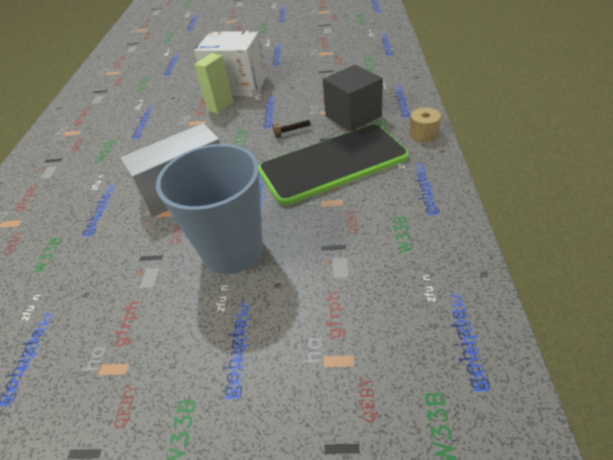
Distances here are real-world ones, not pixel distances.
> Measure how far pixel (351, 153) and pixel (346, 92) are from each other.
6.7 centimetres.
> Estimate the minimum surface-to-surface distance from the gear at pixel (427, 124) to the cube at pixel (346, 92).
4.2 centimetres.
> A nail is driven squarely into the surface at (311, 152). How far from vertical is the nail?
0 deg.
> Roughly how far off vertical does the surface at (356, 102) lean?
0 deg.
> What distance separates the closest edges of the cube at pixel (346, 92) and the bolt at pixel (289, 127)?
2.7 centimetres.
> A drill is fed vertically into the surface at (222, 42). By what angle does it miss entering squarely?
0 deg.
